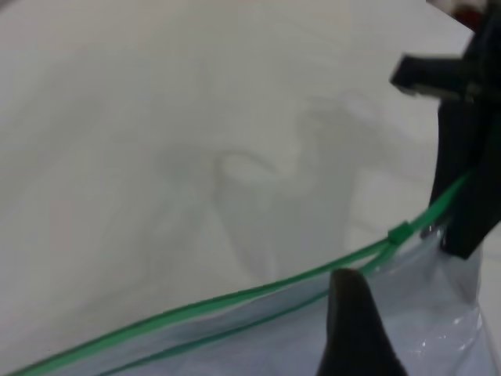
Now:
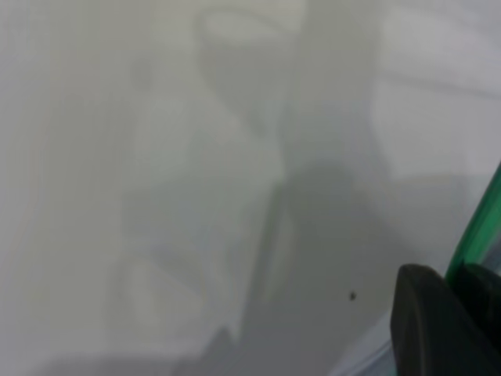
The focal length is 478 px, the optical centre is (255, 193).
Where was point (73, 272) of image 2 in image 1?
[70, 262]
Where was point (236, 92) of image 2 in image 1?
[222, 165]
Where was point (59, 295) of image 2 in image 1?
[55, 277]
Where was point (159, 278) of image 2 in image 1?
[131, 282]
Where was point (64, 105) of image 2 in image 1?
[95, 147]
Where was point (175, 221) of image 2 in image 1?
[154, 244]
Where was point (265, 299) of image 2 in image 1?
[208, 317]
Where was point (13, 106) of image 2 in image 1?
[59, 139]
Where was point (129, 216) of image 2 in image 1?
[121, 233]
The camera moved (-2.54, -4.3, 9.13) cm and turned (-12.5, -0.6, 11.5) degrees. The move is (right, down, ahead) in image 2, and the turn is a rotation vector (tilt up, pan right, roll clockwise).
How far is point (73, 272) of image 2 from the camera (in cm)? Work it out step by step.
Same point in image 1: (70, 262)
Lens distortion: small
Without the rotation = (70, 262) rotated by (12.5, 0.6, -11.5) degrees = (85, 192)
Shift in y = 192 − 272 = -80 px
Pixels from centre = 192 − 193 = -1 px
Depth = (focal length × move down − pixels from centre × move ahead) / shift = (478 × (-4.3) − (-1) × 9.13) / (-80) = (-2055.4 − (-9.13)) / (-80) = -2046.27 / (-80) = 25.6 cm
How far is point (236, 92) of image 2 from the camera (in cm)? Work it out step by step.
Same point in image 1: (222, 165)
Lens distortion: small
Without the rotation = (222, 165) rotated by (12.5, 0.6, -11.5) degrees = (210, 65)
Shift in y = 65 − 92 = -27 px
Pixels from centre = 65 − 193 = -128 px
Depth = (focal length × move down − pixels from centre × move ahead) / shift = (478 × (-4.3) − (-128) × 9.13) / (-27) = (-2055.4 − (-1168.64)) / (-27) = -886.76 / (-27) = 32.8 cm
